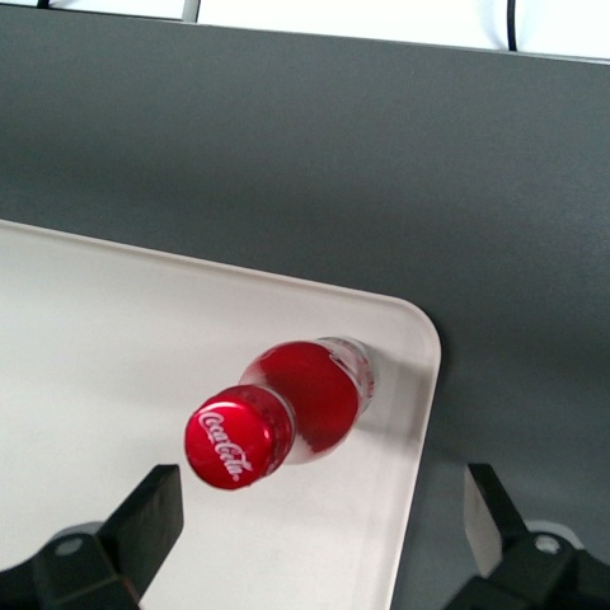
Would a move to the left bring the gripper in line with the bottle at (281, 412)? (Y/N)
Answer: Y
